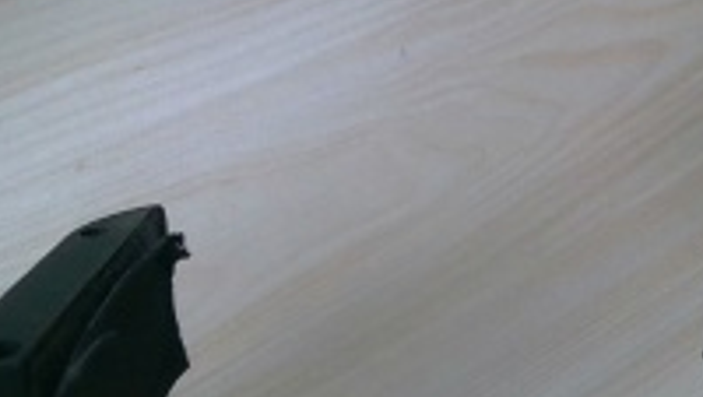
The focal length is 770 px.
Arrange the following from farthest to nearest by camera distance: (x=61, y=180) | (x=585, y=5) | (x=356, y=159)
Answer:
(x=585, y=5) → (x=356, y=159) → (x=61, y=180)

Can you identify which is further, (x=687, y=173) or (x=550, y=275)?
(x=687, y=173)

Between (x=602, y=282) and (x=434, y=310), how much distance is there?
2.76 inches

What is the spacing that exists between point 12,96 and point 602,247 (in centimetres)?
21.6

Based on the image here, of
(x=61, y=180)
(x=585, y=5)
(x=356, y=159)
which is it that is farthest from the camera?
(x=585, y=5)

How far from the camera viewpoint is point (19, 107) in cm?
24.2

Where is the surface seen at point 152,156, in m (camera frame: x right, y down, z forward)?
(-0.065, -0.014, 0.252)

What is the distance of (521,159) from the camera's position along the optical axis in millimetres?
287

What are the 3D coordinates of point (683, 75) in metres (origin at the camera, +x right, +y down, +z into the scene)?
(0.137, -0.051, 0.311)

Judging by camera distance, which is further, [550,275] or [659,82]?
[659,82]

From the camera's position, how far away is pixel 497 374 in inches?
10.84

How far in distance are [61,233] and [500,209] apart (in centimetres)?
15.2

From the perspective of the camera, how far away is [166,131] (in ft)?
0.833

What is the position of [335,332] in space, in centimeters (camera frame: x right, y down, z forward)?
(-0.5, 4.6, 26.2)

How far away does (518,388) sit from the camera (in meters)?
0.277

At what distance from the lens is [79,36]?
0.820ft

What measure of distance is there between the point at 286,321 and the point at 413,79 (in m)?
0.098

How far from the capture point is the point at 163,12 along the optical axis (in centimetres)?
25.8

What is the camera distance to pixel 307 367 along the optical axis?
25.8cm

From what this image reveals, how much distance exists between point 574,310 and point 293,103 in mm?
130

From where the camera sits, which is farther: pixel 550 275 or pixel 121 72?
pixel 550 275

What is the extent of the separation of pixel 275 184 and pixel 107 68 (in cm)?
6.7

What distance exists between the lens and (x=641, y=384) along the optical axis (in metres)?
0.290
